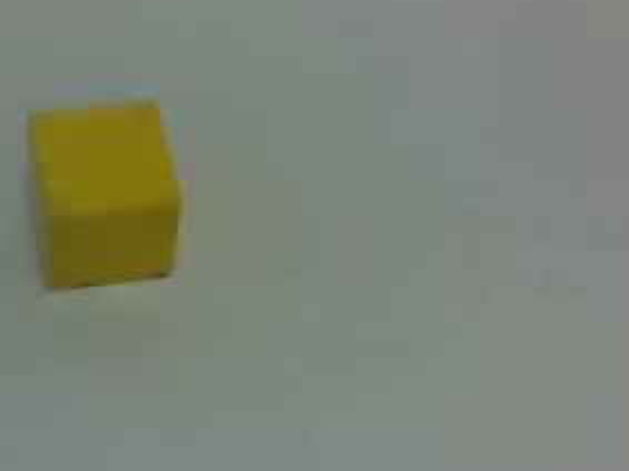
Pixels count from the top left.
From the lens, the yellow block is about 15.1 in away.
In reality, the yellow block is 1.6 in wide.
